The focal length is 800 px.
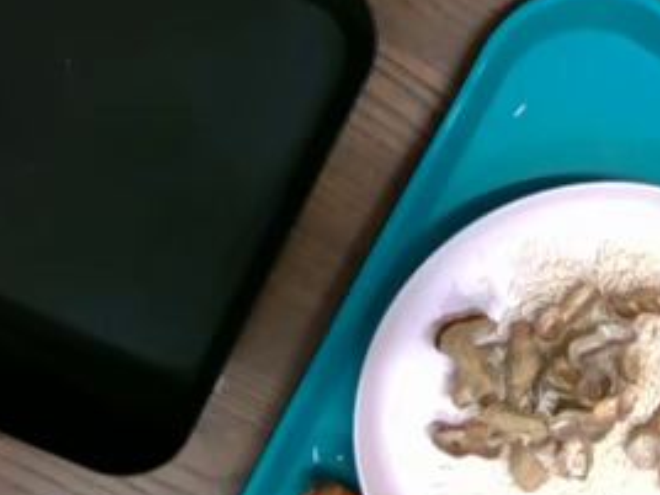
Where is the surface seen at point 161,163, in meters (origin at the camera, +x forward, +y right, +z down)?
(0.303, -0.060, -0.030)

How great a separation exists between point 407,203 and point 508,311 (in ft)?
0.186

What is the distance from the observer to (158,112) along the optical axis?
0.986 feet

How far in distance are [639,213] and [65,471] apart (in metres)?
0.243

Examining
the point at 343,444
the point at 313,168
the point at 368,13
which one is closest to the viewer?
the point at 368,13

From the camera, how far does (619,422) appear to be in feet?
0.919

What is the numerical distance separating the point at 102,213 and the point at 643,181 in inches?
8.00

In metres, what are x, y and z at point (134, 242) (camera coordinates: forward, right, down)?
(0.308, -0.070, -0.002)

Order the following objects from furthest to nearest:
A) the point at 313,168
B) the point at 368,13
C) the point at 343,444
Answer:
the point at 343,444 → the point at 313,168 → the point at 368,13

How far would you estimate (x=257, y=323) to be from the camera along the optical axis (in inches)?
12.41

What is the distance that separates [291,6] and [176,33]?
42 mm

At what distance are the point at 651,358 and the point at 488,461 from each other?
0.075m

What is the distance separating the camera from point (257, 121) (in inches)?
11.78

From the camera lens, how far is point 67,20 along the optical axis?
11.71 inches

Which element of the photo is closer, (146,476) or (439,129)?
(439,129)

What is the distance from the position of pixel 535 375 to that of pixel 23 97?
0.210 m

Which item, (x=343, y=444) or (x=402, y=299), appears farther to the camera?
(x=343, y=444)

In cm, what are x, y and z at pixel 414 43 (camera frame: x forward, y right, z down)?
(29.6, 3.2, -7.5)

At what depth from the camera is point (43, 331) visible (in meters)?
0.315

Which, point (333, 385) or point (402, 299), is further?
point (333, 385)

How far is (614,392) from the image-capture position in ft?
0.918

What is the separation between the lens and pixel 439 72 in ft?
0.973

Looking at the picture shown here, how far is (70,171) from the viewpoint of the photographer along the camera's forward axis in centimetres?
30.5
